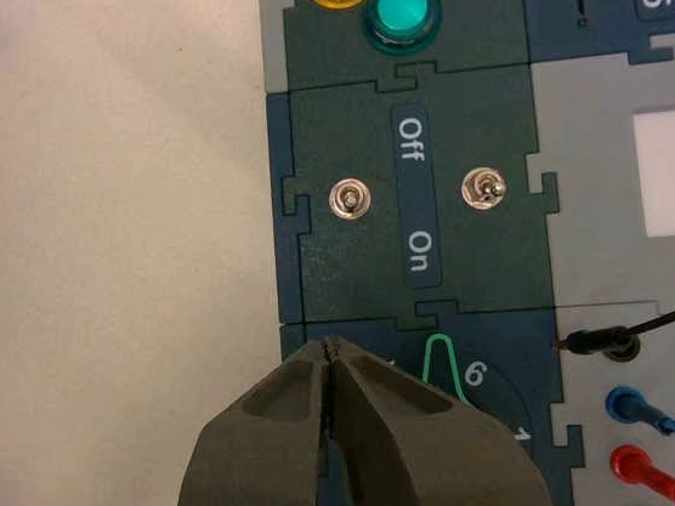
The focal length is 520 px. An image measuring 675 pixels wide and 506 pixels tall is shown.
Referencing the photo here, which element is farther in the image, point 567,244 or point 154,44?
point 154,44

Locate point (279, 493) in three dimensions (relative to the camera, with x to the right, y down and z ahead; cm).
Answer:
(-0.8, 3.3, 6.9)

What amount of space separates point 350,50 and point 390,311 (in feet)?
0.364

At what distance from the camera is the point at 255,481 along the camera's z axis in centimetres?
7.0

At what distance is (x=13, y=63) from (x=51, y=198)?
0.312 feet

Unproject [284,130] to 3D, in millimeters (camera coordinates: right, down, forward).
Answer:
(-23, -52, 220)

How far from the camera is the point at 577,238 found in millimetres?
209

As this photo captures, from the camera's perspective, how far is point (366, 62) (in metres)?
0.220

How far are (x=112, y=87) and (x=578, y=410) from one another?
0.307 m

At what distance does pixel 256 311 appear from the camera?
29.9 centimetres

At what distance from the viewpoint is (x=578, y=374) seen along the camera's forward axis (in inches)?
8.06

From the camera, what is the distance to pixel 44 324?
305mm

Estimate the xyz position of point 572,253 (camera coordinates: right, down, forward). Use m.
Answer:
(0.091, 0.000, 0.209)

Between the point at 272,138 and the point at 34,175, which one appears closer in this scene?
the point at 272,138

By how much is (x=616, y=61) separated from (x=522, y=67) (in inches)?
1.41

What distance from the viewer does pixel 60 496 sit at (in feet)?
0.970

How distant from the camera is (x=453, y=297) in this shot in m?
0.210

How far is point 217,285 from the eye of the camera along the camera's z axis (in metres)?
0.301

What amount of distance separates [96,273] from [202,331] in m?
0.076

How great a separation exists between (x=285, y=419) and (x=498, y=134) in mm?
166

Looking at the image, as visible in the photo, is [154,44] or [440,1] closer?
[440,1]
